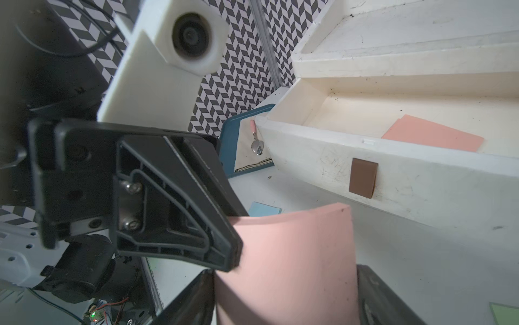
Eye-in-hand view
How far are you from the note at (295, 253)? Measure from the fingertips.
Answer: 1.3 inches
